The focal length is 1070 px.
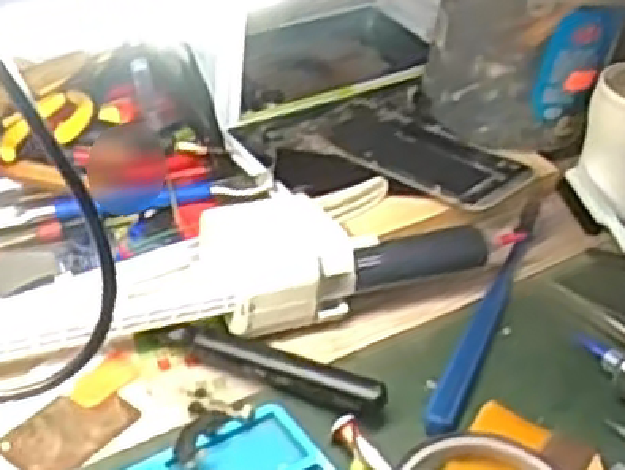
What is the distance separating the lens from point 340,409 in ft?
1.636

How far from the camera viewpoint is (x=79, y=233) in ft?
1.926

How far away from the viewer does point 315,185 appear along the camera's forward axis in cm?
62.2

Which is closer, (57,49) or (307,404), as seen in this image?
(307,404)

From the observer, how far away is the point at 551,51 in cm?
63.1

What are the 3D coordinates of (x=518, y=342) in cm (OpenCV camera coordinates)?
(10.7, 5.6, 56.3)

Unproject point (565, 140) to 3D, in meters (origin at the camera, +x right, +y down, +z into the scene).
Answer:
(0.158, -0.059, 0.676)

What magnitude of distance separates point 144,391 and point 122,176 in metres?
0.161

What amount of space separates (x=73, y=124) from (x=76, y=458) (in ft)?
0.618

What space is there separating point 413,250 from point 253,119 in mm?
185

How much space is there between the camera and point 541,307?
0.585 metres

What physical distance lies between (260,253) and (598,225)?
22.3 cm

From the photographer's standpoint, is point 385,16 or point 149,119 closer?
point 149,119

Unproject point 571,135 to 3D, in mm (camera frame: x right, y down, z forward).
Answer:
(161, -62, 672)

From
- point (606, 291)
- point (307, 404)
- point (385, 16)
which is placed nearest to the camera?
point (307, 404)

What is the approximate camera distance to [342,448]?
48.7cm

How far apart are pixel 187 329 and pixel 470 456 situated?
14.9 centimetres

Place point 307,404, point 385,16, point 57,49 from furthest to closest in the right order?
point 385,16 > point 57,49 > point 307,404

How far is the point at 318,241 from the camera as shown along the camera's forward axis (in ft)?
1.779

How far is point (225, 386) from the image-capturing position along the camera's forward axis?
1.684 ft

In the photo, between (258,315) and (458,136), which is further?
(458,136)

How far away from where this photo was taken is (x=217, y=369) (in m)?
0.521

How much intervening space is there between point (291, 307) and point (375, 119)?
0.744 feet
